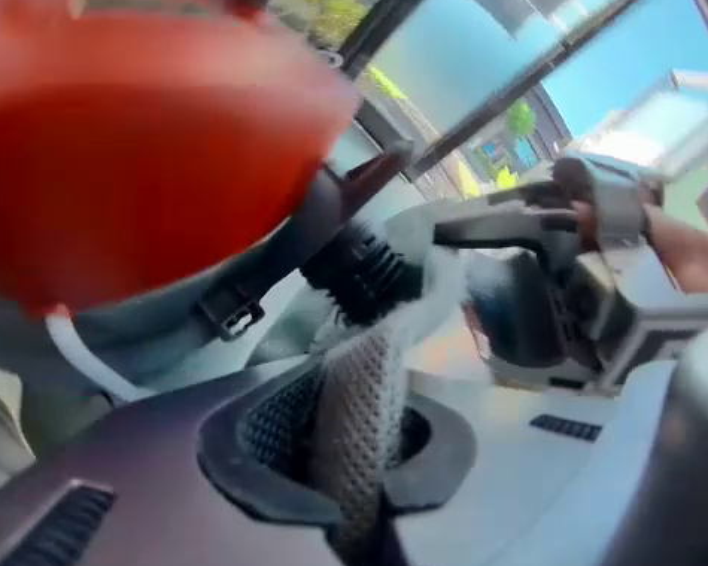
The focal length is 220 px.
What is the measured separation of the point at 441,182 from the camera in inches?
84.03

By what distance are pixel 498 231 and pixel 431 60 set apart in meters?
1.336

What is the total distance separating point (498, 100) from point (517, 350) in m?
1.333

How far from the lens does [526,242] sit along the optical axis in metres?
0.111

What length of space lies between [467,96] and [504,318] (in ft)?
4.384

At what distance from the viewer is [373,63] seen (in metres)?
0.896

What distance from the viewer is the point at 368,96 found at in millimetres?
1038

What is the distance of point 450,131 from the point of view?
101.9 cm

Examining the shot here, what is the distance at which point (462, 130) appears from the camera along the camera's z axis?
99.0 centimetres

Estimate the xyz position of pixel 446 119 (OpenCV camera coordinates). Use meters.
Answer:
(0.530, -0.862, 1.001)

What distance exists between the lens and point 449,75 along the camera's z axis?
32.84 inches

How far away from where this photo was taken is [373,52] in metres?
0.848

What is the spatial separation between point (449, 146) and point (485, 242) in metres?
1.282

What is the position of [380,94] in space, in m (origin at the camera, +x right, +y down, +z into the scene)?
(0.183, -1.056, 1.016)

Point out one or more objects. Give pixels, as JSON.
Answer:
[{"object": "bag", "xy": [358, 407]}, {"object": "inlet", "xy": [364, 273]}]
